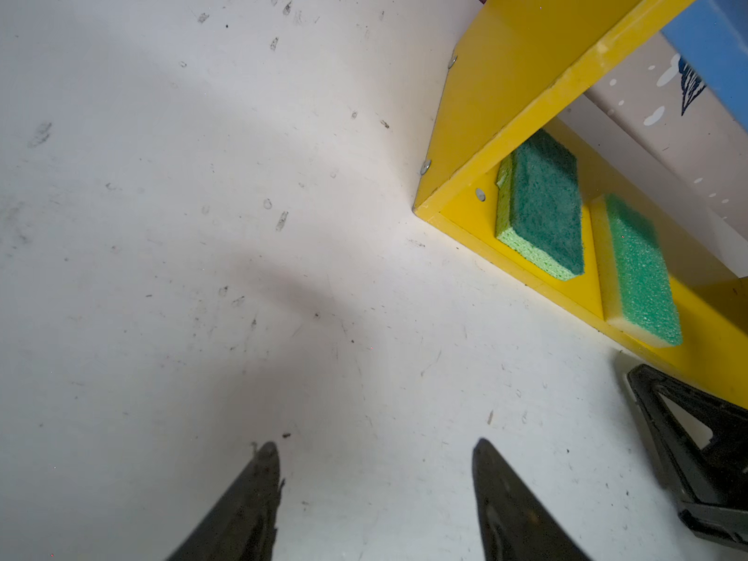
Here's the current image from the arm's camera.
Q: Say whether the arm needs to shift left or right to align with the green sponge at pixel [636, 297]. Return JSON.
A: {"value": "right"}
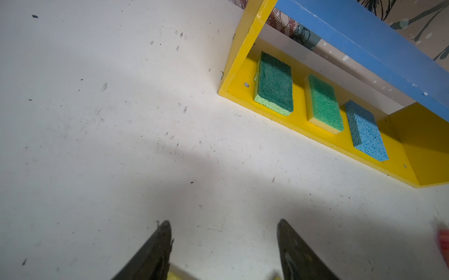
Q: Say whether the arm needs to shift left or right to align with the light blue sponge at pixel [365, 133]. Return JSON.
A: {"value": "right"}
